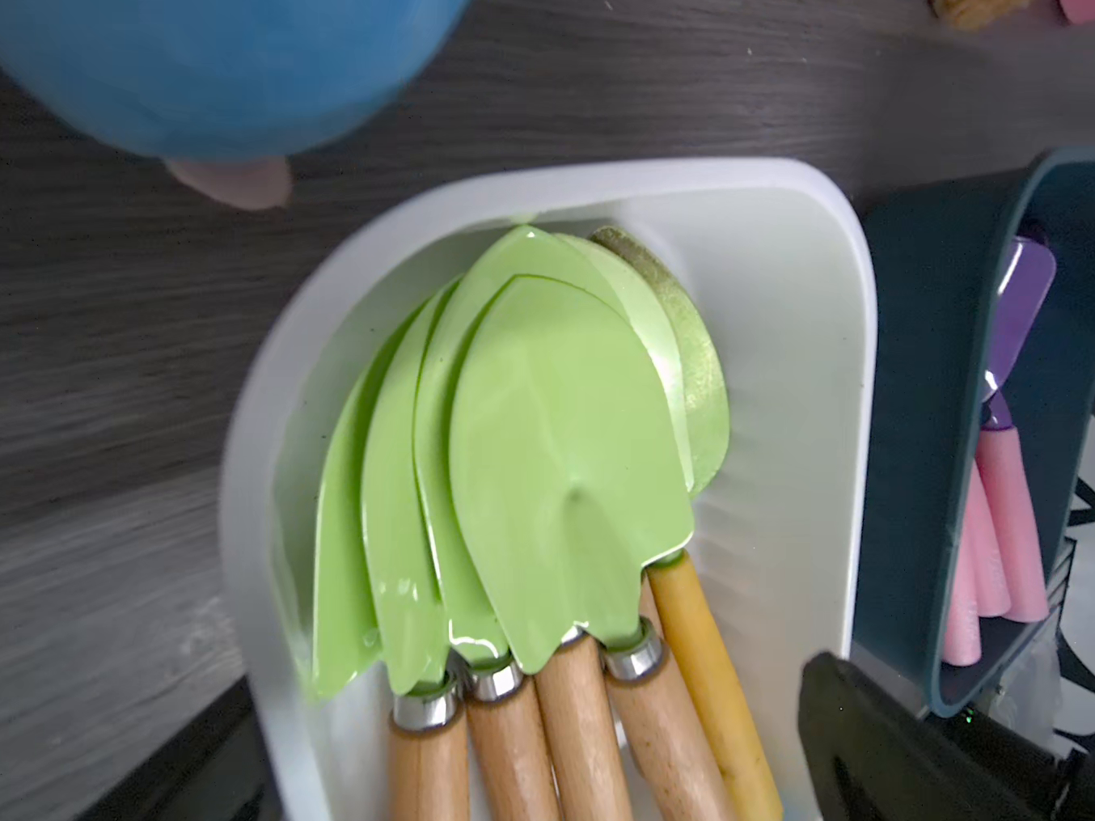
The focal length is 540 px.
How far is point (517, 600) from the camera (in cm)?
12.1
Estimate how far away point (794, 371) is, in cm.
16.1
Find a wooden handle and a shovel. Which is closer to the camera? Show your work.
Wooden handle: pixel (572, 697), depth: about 15.4 cm
Shovel: pixel (566, 471), depth: about 12.4 cm
Compare the depths: 12.4 < 15.4
Answer: shovel
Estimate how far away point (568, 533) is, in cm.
12.7
